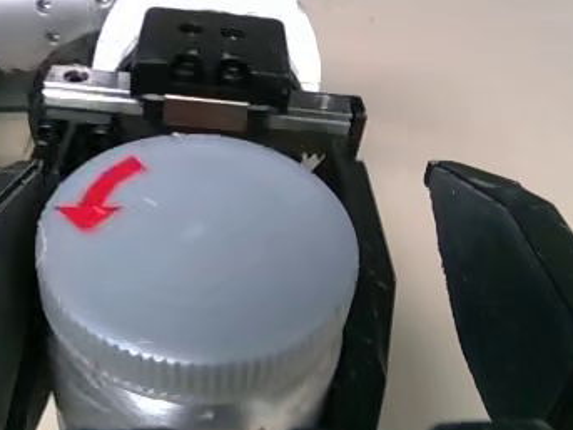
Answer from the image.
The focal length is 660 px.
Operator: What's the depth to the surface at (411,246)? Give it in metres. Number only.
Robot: 0.345
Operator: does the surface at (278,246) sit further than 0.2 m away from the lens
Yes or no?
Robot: No
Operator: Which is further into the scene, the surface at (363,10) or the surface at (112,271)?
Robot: surface at (363,10)
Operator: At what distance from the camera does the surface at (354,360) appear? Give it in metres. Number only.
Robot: 0.125
